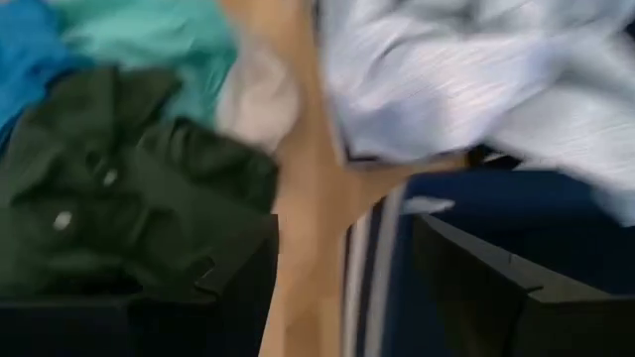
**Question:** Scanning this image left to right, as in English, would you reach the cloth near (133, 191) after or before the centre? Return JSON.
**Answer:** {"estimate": "before"}

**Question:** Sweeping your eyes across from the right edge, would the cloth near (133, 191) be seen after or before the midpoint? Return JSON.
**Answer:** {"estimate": "after"}

